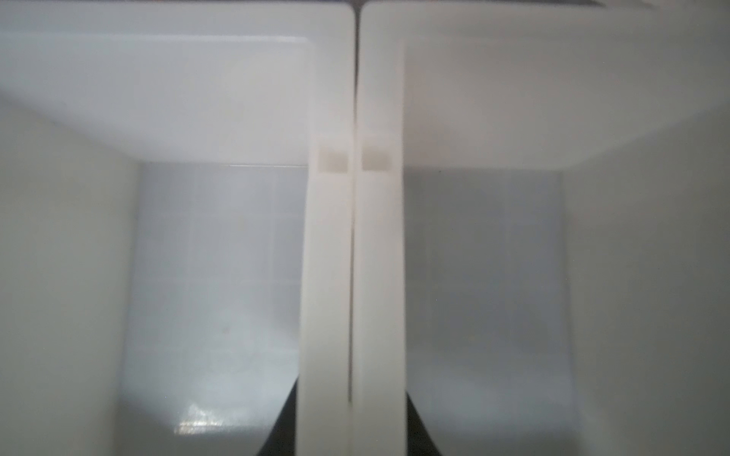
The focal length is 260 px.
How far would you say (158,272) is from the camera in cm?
14.0

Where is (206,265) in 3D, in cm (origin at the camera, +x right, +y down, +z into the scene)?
(-7.8, 2.0, 14.0)

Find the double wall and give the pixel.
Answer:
(352, 276)

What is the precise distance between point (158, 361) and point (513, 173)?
21.7 cm

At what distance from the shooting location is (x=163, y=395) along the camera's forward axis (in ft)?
0.436

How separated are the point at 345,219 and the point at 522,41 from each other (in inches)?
2.56

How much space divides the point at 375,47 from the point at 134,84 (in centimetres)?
7.8

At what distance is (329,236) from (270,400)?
0.114 metres

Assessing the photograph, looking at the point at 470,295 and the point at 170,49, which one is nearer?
the point at 170,49

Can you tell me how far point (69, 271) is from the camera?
114mm

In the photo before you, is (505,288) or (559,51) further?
(505,288)

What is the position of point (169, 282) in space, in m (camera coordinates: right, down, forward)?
(-0.099, 0.028, 0.140)

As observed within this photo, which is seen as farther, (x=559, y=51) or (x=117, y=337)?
(x=117, y=337)

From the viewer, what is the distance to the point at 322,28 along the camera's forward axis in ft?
0.221

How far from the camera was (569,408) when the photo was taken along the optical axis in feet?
0.435

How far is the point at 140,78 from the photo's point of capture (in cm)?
8.0

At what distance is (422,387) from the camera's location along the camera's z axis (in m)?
0.133

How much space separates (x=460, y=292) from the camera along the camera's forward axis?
0.141 m
